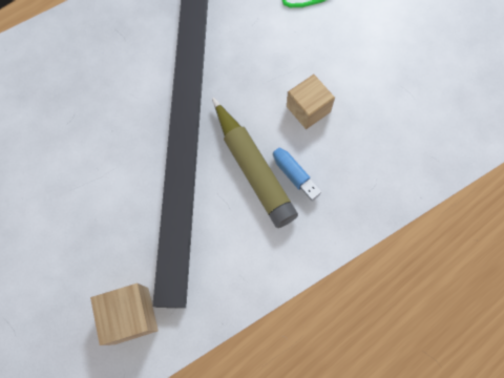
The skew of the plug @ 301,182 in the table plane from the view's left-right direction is 52°.
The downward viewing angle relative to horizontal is 72°.
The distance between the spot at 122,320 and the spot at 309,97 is 7.2 in.
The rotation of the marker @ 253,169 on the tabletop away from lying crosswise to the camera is 61°.
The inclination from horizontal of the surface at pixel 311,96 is 0°.
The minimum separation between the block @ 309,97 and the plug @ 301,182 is 1.0 in.
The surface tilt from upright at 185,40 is 90°.
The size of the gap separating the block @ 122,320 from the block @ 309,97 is 5.9 in.
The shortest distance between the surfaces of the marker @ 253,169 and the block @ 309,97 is 1.4 in.
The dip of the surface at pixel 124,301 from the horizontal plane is 0°.
